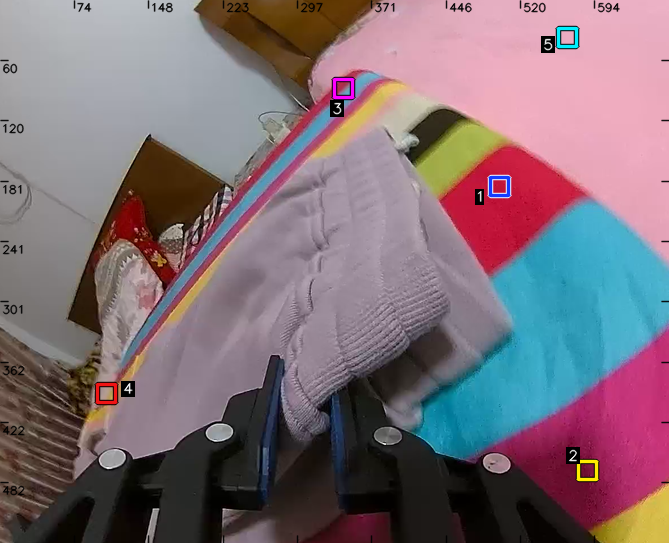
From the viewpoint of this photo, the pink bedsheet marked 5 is 272 millimetres away.
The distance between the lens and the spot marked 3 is 435 millimetres.
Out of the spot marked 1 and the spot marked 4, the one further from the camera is the spot marked 4.
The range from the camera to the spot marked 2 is 66 millimetres.
